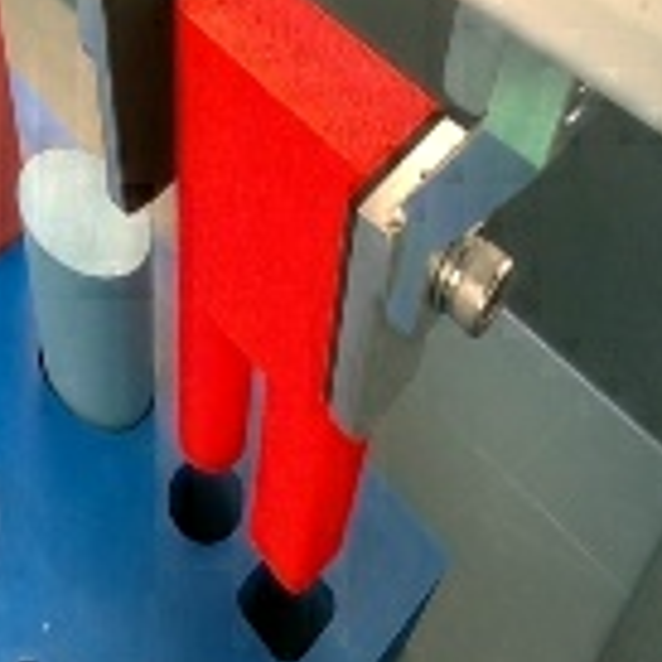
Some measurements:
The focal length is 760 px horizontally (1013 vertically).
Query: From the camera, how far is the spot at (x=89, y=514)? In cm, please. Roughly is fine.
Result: About 21 cm.
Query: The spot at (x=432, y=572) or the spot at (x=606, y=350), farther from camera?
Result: The spot at (x=606, y=350).
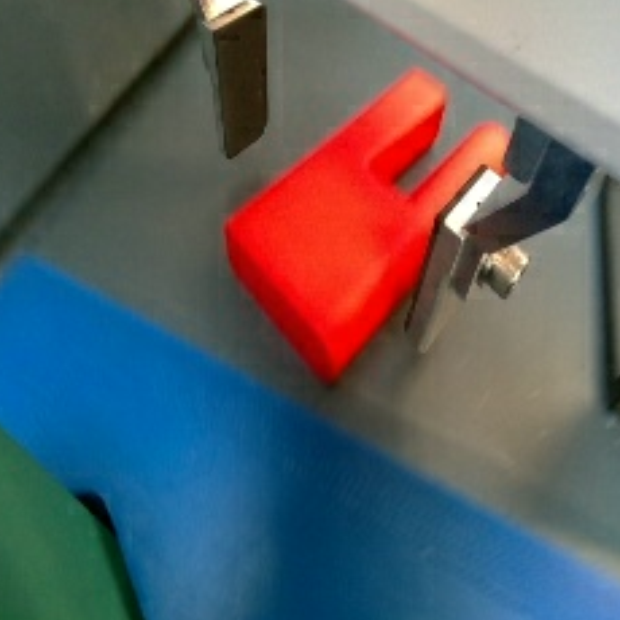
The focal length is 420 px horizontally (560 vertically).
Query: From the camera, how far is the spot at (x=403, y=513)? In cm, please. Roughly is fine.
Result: About 7 cm.
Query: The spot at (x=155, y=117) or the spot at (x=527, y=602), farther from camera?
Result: The spot at (x=155, y=117).
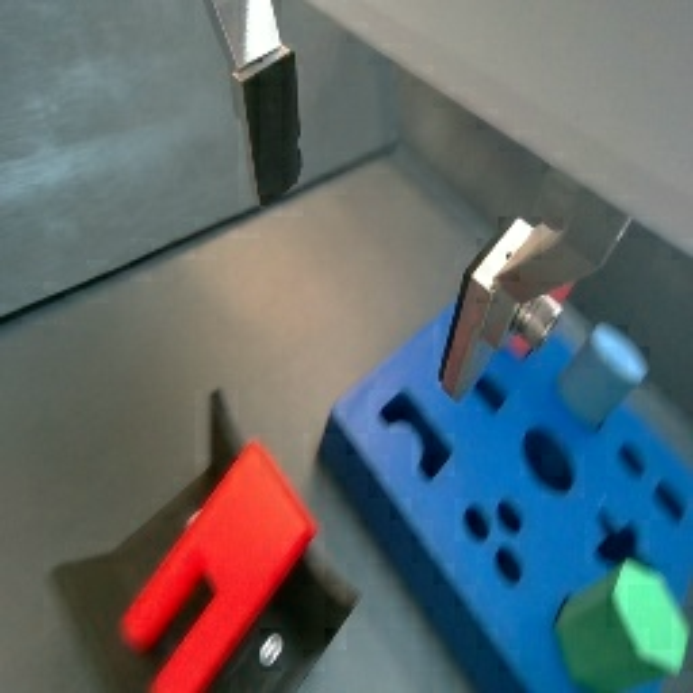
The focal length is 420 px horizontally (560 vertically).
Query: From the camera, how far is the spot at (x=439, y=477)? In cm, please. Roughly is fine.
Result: About 29 cm.
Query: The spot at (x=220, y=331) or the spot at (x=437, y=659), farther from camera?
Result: The spot at (x=220, y=331).
